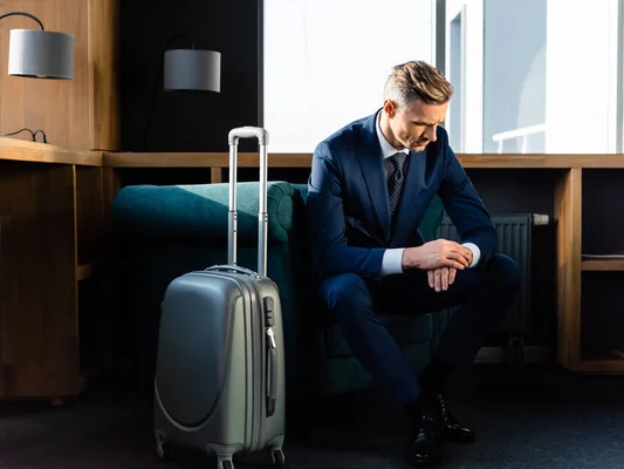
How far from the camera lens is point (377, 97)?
17.7ft

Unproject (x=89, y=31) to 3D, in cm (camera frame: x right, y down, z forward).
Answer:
(-85, -78, 345)

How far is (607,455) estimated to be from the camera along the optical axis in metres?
2.39

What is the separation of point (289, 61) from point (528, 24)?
4396 millimetres

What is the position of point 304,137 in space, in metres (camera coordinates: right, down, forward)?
(-0.04, -0.53, 4.94)

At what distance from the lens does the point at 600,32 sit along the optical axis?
4618mm

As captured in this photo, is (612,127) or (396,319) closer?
(396,319)

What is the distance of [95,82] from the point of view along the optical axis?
11.5ft

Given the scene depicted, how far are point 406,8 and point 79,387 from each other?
122 inches

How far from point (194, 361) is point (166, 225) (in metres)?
0.58

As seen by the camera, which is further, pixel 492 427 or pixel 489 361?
pixel 489 361

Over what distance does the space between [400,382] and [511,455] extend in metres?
0.37

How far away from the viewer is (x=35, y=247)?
9.44 ft

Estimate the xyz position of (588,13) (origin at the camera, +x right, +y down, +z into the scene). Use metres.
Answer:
(1.60, -1.28, 5.22)

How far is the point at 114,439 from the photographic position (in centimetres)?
254

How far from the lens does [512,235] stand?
143 inches

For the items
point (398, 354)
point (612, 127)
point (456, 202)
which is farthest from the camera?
point (612, 127)

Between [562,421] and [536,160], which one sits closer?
[562,421]

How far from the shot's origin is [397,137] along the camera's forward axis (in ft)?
8.39

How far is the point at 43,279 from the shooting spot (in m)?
2.90

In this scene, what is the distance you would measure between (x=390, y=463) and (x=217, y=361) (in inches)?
22.0

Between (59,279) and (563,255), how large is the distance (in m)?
1.92

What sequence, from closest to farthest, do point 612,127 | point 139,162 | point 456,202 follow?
1. point 456,202
2. point 139,162
3. point 612,127
